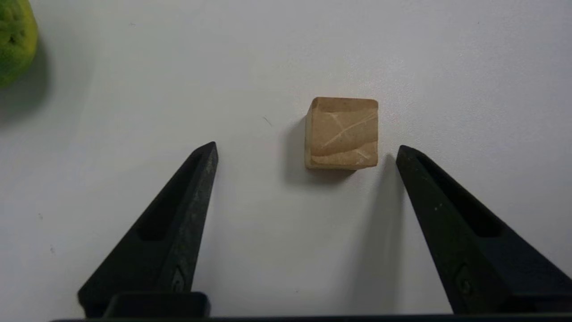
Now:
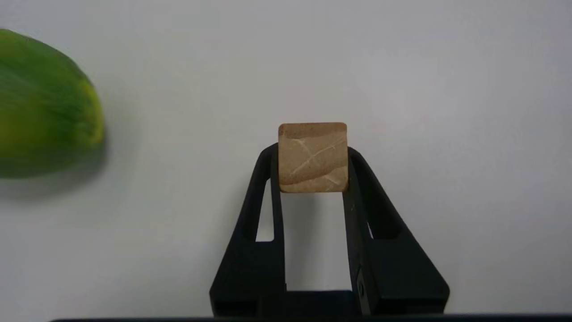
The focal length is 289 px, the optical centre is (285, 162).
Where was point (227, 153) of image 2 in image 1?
[196, 76]
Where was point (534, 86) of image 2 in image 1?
[567, 2]
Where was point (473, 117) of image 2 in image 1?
[492, 39]
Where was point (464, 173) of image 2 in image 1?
[477, 104]
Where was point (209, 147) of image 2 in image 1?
[173, 68]
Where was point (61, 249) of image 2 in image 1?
out of view
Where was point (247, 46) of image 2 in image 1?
out of view
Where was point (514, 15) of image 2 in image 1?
out of view
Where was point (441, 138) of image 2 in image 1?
[454, 63]
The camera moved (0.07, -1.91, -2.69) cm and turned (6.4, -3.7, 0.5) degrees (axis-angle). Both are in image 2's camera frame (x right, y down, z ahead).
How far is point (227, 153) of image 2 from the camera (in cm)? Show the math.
Same point in image 1: (196, 76)
Lens distortion: small
Corrected for the turn = (196, 76) rotated by (-6.4, 3.7, -0.5) degrees = (218, 112)
Parallax in y = 112 − 153 = -41 px
Pixels from centre = 112 − 162 = -50 px
Depth = (focal length × move down − pixels from centre × move ahead) ÷ parallax = (289 × (-1.91) − (-50) × (-2.69)) ÷ (-41) = (-551.99 − 134.5) ÷ (-41) = -686.49 ÷ (-41) = 16.7 cm
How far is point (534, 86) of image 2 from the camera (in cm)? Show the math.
Same point in image 1: (567, 2)
Lens distortion: small
Corrected for the turn = (567, 2) rotated by (-6.4, 3.7, -0.5) degrees = (587, 30)
Parallax in y = 30 − 86 = -56 px
Pixels from centre = 30 − 162 = -132 px
Depth = (focal length × move down − pixels from centre × move ahead) ÷ parallax = (289 × (-1.91) − (-132) × (-2.69)) ÷ (-56) = (-551.99 − 355.08) ÷ (-56) = -907.07 ÷ (-56) = 16.2 cm
